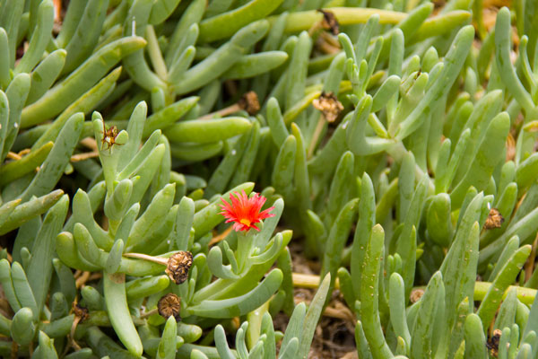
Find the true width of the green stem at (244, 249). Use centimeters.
approximately 0.5 centimeters
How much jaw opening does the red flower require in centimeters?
approximately 2.0 centimeters
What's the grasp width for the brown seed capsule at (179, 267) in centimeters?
approximately 0.8 centimeters
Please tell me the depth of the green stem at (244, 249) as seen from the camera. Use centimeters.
approximately 39.7 centimeters
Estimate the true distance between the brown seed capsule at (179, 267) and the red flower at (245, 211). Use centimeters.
approximately 3.4 centimeters
